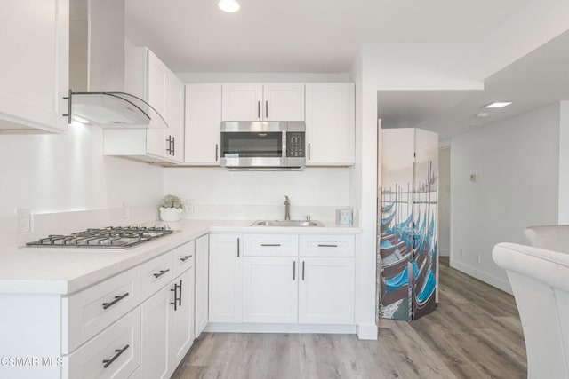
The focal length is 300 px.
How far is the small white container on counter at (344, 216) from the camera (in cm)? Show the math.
Endpoints: (345, 207), (345, 226)
Physical size ~ 16.6 cm
Size in pixels = 226 - 207 = 19 px
Distance = focal length * physical size / size in pixels = 300 * 16.6 / 19 = 262.1 cm
